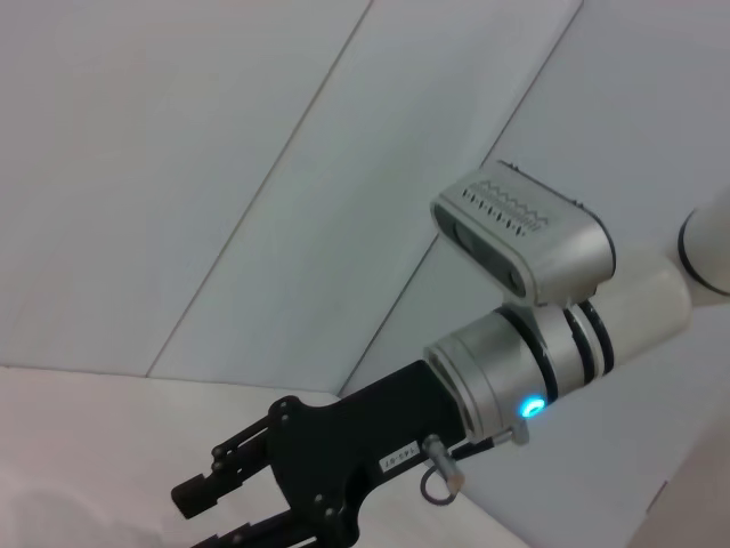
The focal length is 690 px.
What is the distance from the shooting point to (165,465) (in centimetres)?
48.9

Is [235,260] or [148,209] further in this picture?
[235,260]

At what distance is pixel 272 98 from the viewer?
1.788 ft

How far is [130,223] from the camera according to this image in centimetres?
49.9

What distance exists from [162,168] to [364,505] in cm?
34.7

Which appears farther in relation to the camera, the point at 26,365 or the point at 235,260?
the point at 235,260

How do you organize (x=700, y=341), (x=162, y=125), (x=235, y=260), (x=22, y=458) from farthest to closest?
(x=700, y=341), (x=235, y=260), (x=162, y=125), (x=22, y=458)

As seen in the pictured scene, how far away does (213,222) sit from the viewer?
0.565 m

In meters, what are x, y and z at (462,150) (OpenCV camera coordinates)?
(0.127, -0.155, 0.847)

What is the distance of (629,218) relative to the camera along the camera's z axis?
0.838 m

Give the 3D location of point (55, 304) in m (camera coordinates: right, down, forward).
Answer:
(-0.210, 0.019, 0.486)

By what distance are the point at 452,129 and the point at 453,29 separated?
0.130 metres

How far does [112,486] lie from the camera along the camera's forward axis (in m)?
0.426

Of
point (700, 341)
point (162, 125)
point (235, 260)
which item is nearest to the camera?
point (162, 125)

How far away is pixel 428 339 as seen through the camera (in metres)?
0.903

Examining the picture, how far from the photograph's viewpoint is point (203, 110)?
49.7cm

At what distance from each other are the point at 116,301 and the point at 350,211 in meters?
0.272

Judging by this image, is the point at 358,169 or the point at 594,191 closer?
the point at 358,169

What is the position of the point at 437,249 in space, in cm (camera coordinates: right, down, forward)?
(10.5, -3.7, 91.7)

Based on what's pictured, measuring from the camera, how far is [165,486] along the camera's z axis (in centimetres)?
46.1

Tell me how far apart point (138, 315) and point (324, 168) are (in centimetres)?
21.4

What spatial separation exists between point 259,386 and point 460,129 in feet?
1.225

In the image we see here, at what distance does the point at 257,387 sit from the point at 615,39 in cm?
60.9
